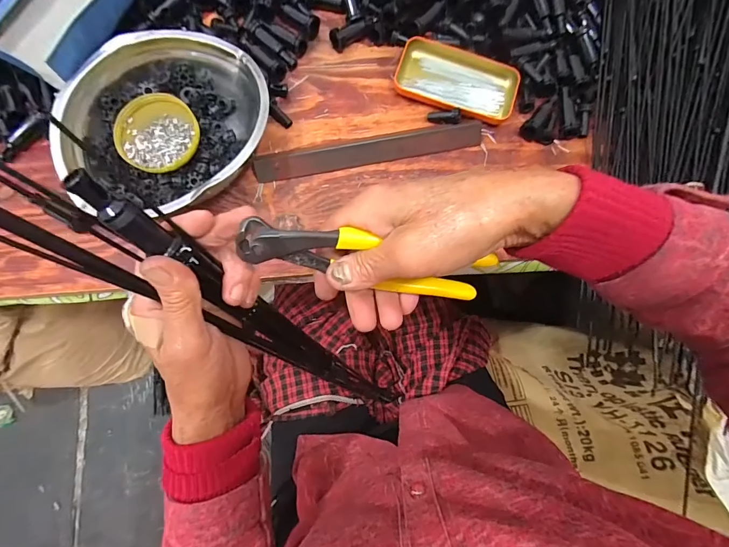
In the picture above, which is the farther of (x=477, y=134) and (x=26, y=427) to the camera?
(x=26, y=427)

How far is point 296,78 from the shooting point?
1.521 ft

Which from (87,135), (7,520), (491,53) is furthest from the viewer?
(7,520)

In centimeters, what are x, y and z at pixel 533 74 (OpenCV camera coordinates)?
(20.5, -24.2, 45.3)

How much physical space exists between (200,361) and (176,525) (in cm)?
13.3

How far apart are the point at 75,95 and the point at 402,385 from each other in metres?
0.528

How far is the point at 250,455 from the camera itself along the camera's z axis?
0.288m

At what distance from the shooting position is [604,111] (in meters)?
0.460

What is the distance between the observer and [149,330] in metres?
0.232

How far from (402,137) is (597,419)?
732 millimetres

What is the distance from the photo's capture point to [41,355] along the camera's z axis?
837 millimetres

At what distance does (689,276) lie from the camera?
0.670 feet

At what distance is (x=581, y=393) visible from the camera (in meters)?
0.666

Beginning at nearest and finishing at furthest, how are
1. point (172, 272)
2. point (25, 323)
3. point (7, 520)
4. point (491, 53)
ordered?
point (172, 272) < point (491, 53) < point (25, 323) < point (7, 520)

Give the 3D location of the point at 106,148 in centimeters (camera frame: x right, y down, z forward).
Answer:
(-27.4, -13.3, 39.7)

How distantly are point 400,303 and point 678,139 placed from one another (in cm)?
42.1

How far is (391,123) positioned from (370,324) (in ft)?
0.966

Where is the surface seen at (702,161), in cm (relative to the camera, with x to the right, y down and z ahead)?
(39.1, -12.9, 43.2)

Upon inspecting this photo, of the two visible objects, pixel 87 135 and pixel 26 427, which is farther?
pixel 26 427

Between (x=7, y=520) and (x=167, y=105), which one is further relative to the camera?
(x=7, y=520)

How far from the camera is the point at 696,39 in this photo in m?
0.456

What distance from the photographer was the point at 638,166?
0.441 meters

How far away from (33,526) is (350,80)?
1.431m
